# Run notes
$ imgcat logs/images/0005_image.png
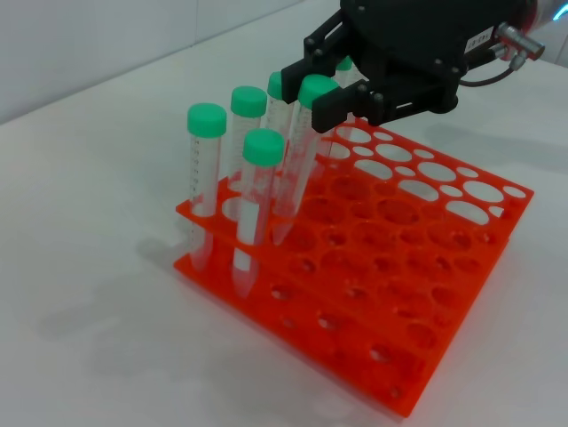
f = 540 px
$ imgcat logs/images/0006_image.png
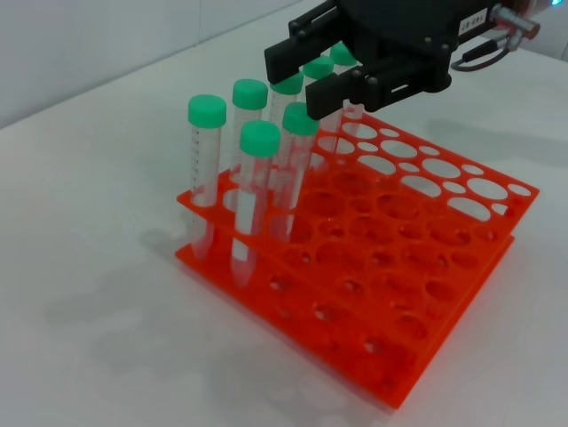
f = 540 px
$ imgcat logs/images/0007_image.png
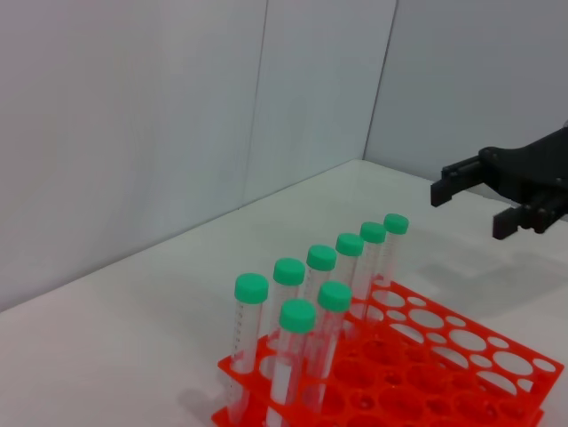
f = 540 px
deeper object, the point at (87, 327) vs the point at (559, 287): The point at (559, 287).
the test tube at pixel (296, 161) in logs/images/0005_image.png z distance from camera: 0.298 metres.
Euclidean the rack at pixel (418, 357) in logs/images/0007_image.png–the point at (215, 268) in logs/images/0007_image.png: 0.220 metres.
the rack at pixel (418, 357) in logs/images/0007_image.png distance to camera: 0.417 metres.
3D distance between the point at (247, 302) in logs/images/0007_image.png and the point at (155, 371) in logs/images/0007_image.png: 0.105 metres.
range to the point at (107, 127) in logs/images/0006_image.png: 0.447 metres.
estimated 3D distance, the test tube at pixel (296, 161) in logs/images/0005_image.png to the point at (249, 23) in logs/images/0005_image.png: 0.494 metres.
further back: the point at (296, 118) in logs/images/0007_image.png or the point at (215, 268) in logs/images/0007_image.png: The point at (296, 118) in logs/images/0007_image.png.
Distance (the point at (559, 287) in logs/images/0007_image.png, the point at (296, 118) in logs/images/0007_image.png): 0.405 metres.
